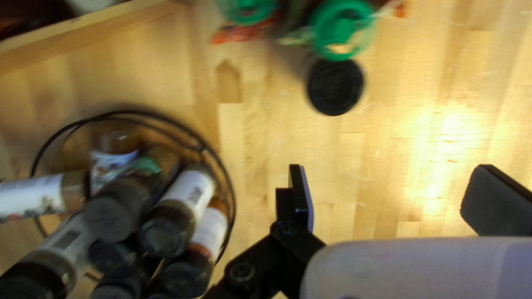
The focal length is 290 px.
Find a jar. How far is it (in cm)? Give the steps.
Pixel: (334, 87)
Endpoints: (305, 87), (363, 88)
Span in pixels = sqrt((363 - 305)^2 + (88 - 87)^2) = 58 px
Physical span ≈ 4.2 cm
Depth = focal length * physical span / span in pixels = 290 * 4.2 / 58 = 21.0 cm
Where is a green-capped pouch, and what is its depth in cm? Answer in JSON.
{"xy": [342, 28], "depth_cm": 15.1}
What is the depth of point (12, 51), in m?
0.240
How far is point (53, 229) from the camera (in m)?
0.421
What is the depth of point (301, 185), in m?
0.126
